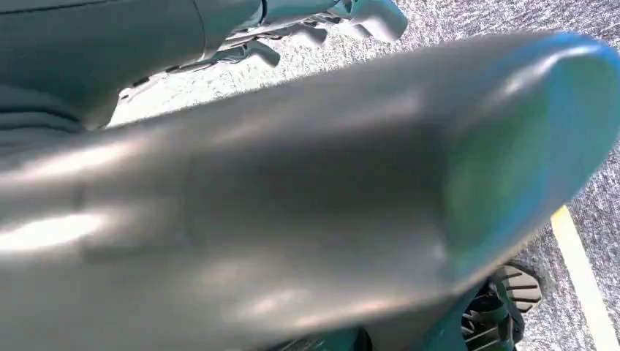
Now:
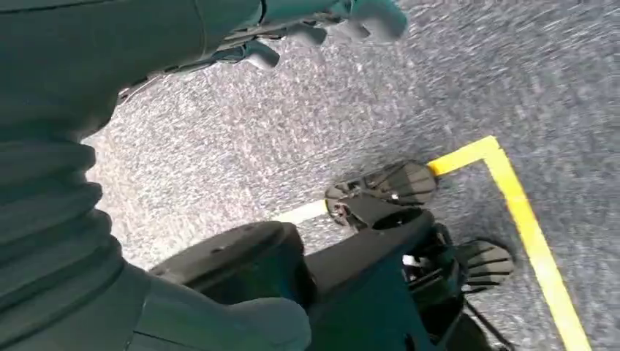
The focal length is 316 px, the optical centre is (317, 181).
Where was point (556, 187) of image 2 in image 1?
[611, 215]
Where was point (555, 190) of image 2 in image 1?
[609, 218]
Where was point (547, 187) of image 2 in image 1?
[601, 214]
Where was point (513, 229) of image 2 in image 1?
[557, 254]
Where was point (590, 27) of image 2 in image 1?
out of view
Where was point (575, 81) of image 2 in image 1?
out of view
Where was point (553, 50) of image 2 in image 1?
out of view
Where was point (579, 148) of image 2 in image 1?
out of view
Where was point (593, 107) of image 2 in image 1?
out of view
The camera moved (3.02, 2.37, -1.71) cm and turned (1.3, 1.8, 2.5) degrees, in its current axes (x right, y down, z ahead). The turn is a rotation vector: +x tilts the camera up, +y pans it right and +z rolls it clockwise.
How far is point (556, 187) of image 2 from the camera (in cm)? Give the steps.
Match in image 1: (611, 215)
Lens distortion: small
With the camera's turn undone = (611, 215) rotated by (-1.3, -1.8, -2.5) degrees = (595, 209)
Parallax in x = 595 - 556 = 39 px
Pixels from centre = 595 - 317 = 278 px
Depth = (focal length * move right - pixels from centre * move ahead) / parallax = (316 * 3.02 - 278 * (-1.71)) / 39 = (954.32 - (-475.38)) / 39 = 1429.7 / 39 = 36.7 cm
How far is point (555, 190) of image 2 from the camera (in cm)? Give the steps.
Match in image 1: (609, 218)
Lens distortion: small
With the camera's turn undone = (609, 218) rotated by (-1.3, -1.8, -2.5) degrees = (593, 212)
Parallax in x = 593 - 555 = 38 px
Pixels from centre = 593 - 317 = 276 px
Depth = (focal length * move right - pixels from centre * move ahead) / parallax = (316 * 3.02 - 276 * (-1.71)) / 38 = (954.32 - (-471.96)) / 38 = 1426.28 / 38 = 37.5 cm
